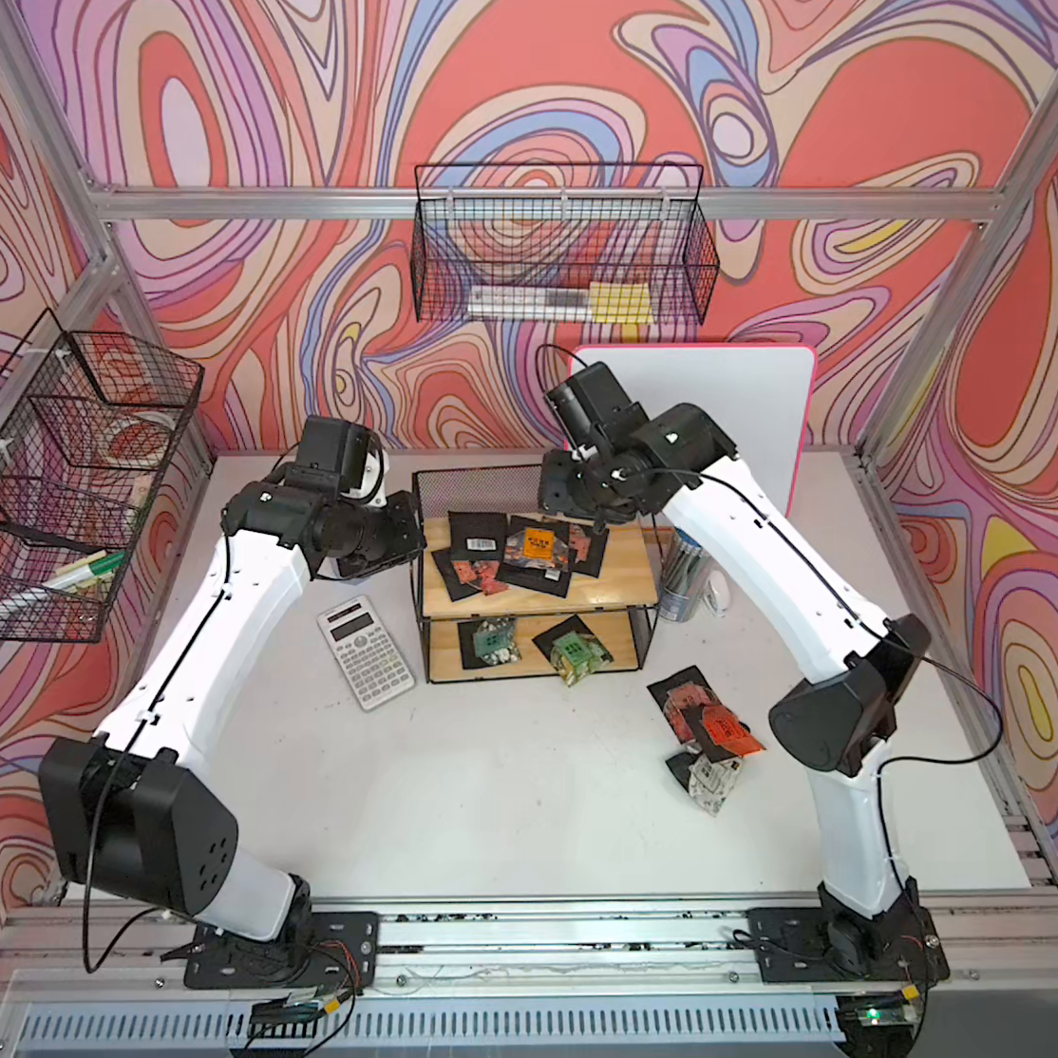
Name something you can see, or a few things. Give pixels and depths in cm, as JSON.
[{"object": "white strip box in basket", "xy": [487, 306], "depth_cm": 83.6}, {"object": "white scientific calculator", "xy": [362, 648], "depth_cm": 97.1}]
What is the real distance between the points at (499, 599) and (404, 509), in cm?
19.1
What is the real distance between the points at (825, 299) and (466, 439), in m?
0.614
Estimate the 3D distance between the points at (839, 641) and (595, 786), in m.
0.450
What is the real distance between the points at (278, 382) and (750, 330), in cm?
76.4
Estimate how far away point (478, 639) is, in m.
0.972
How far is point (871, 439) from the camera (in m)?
1.227
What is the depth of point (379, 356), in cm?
112.2
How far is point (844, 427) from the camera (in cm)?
124.1
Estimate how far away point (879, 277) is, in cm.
101.8
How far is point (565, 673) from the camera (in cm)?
93.6
